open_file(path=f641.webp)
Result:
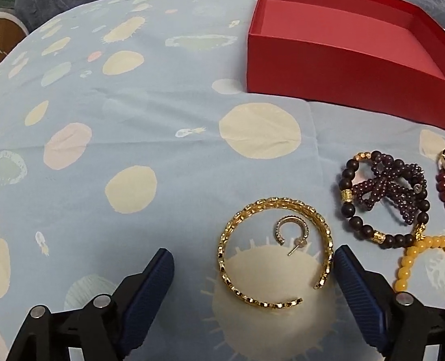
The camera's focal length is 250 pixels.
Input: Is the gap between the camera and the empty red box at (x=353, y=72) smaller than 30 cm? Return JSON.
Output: {"value": true}
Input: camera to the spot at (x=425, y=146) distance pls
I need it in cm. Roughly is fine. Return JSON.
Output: {"value_cm": 15}
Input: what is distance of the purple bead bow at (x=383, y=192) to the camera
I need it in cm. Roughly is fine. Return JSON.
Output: {"value_cm": 12}
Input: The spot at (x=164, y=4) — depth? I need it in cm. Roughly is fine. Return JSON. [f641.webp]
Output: {"value_cm": 31}
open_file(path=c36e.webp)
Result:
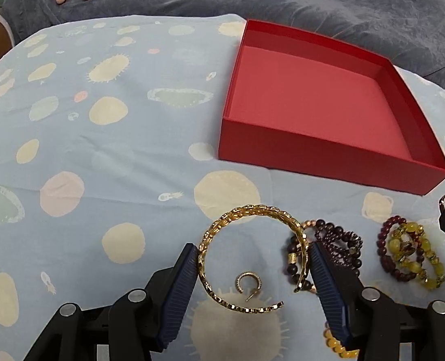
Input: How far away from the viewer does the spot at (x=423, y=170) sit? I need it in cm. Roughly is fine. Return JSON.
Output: {"value_cm": 19}
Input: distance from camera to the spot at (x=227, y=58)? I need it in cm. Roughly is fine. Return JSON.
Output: {"value_cm": 33}
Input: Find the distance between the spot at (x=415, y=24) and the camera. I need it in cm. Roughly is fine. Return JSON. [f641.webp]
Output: {"value_cm": 24}
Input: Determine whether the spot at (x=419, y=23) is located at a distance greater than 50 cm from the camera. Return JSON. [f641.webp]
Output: {"value": false}
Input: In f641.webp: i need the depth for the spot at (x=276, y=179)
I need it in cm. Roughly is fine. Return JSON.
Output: {"value_cm": 14}
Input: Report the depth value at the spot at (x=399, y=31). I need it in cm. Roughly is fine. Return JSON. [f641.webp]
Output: {"value_cm": 25}
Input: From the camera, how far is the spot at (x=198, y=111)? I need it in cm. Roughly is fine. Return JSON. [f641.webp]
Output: {"value_cm": 17}
